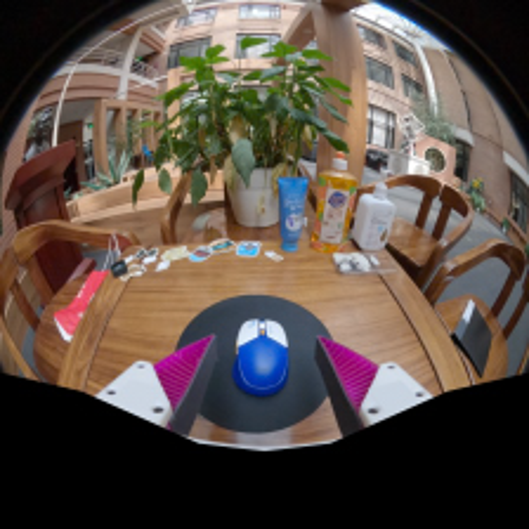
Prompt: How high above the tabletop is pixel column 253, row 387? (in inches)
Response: 1.0

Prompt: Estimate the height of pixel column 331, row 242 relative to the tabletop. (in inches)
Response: 1.0

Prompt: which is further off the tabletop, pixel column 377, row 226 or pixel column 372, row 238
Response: pixel column 377, row 226

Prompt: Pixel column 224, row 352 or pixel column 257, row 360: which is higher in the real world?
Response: pixel column 257, row 360

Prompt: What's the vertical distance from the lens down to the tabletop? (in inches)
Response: 9.5

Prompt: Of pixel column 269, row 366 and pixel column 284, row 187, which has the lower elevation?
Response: pixel column 269, row 366

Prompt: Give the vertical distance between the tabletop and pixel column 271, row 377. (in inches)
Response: 1.3

